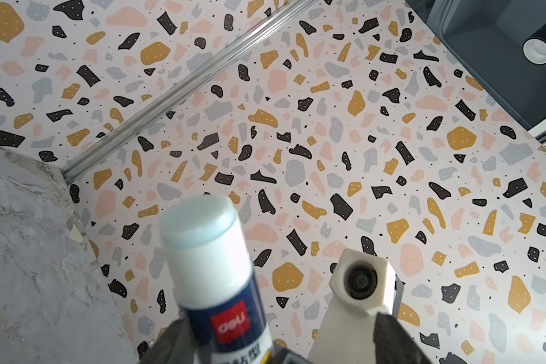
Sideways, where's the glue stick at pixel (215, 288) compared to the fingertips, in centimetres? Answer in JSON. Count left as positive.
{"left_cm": 1.9}
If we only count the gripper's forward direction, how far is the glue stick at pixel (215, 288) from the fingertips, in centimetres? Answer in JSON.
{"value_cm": 0.6}
